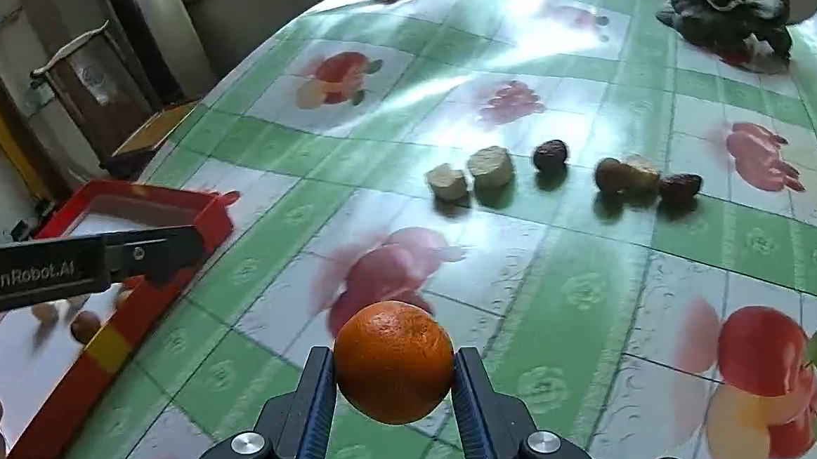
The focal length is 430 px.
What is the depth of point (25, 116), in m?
1.380
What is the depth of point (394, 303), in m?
0.121
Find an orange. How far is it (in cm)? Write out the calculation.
Location: (391, 349)
Opposite edges: (350, 319), (437, 405)
Size in pixels = sqrt((437 - 350)^2 + (405 - 319)^2) = 122 px
Physical size: about 3.3 cm
Distance from the camera = focal length * physical size / size in pixels = 430 * 3.3 / 122 = 11.6 cm
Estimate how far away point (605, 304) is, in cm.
19.3
